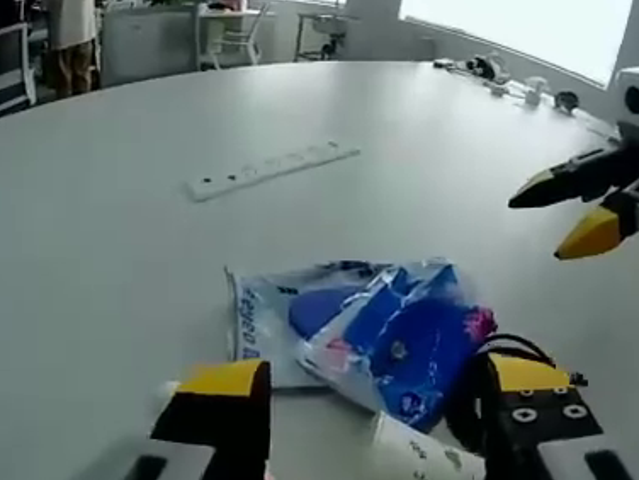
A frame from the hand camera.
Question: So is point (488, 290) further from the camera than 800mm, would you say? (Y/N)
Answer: N

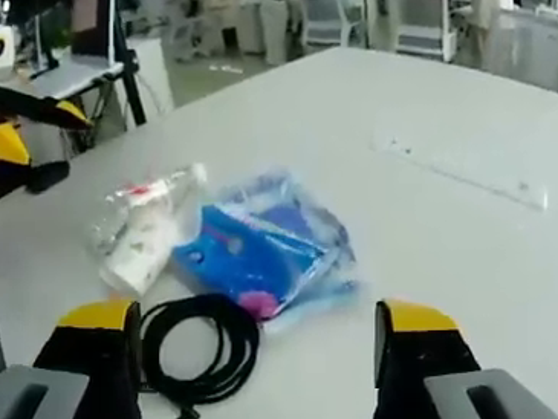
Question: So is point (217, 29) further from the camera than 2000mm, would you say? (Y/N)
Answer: Y

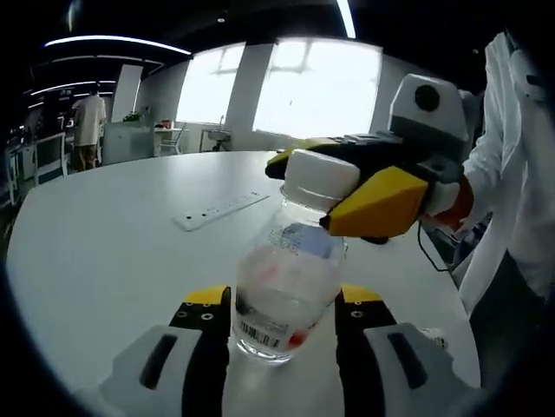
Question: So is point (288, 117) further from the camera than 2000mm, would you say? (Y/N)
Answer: Y

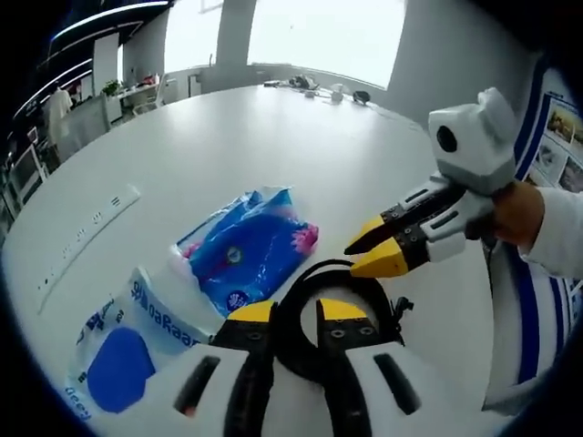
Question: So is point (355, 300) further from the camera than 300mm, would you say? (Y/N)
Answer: N

